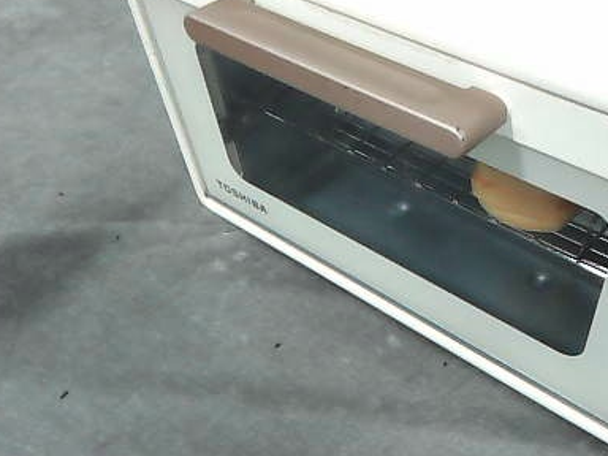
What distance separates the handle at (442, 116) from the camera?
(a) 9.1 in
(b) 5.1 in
a
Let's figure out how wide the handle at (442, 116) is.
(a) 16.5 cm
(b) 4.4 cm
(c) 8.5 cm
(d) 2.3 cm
d
